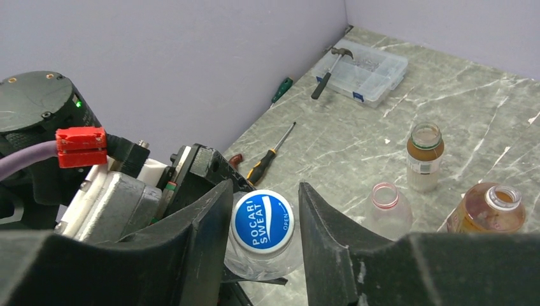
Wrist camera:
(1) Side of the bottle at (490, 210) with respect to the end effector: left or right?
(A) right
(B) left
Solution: A
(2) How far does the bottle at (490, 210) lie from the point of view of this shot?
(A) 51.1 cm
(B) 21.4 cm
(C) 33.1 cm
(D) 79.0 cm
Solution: C
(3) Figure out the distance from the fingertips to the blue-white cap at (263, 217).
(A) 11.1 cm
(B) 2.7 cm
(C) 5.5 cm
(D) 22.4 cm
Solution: B
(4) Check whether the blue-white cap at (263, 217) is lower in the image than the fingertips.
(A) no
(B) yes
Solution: B
